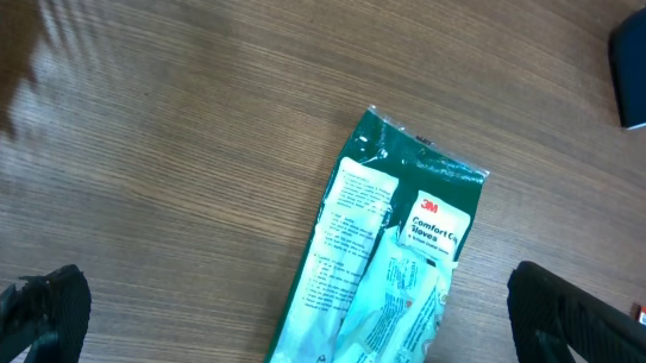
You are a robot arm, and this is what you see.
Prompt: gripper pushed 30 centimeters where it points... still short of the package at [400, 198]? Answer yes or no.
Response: No.

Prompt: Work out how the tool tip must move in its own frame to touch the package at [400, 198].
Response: Right: 0.075 meters, then down: 0.101 meters, then forward: 0.194 meters.

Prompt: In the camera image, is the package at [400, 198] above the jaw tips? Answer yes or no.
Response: Yes.

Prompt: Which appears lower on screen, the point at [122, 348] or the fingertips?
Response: The point at [122, 348].

